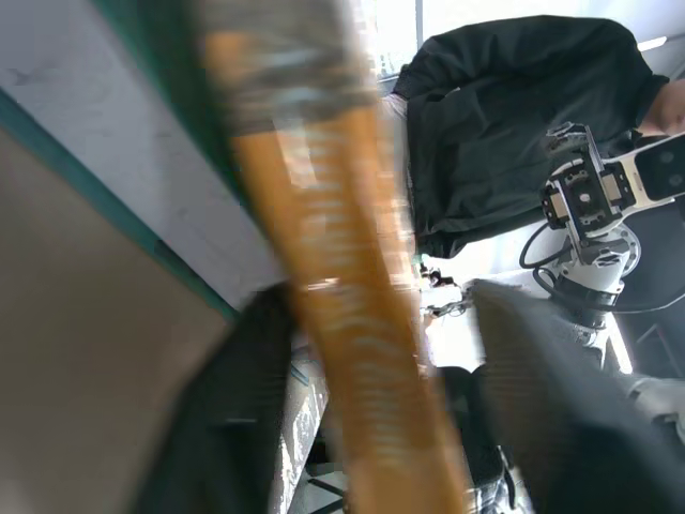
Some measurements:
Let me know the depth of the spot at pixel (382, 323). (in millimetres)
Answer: 81 millimetres, roughly.
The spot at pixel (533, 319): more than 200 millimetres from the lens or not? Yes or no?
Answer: no
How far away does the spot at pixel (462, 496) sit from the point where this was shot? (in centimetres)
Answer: I'd estimate 9.7 centimetres.
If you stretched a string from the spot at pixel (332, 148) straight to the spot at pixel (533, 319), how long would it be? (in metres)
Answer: Around 0.050 metres.
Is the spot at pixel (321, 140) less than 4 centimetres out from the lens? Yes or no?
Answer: no
